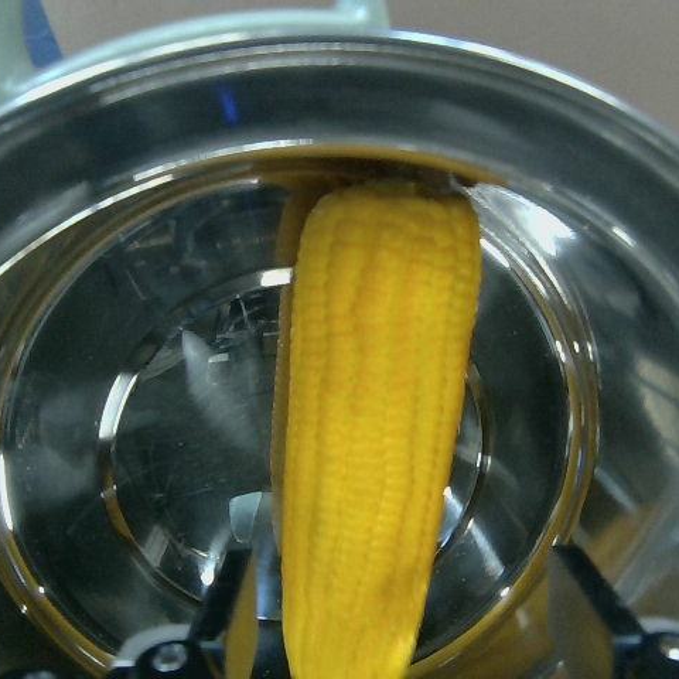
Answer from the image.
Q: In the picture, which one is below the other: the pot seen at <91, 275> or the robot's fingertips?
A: The robot's fingertips.
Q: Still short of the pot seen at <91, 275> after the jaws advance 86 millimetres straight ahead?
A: No.
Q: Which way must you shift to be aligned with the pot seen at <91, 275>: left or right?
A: left
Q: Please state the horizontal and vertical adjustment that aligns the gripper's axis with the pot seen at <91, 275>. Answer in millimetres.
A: 91 left, 73 up
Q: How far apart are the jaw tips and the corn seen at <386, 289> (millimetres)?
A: 71
